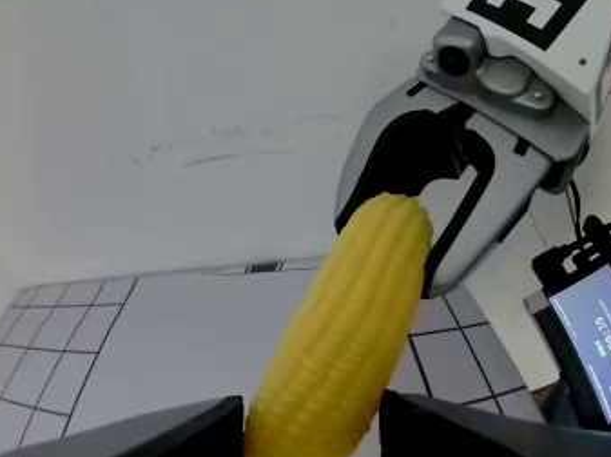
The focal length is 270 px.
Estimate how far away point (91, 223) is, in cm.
27.3
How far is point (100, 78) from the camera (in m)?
0.185
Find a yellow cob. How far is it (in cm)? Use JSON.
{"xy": [341, 349], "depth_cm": 9.1}
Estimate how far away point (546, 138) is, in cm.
9.7
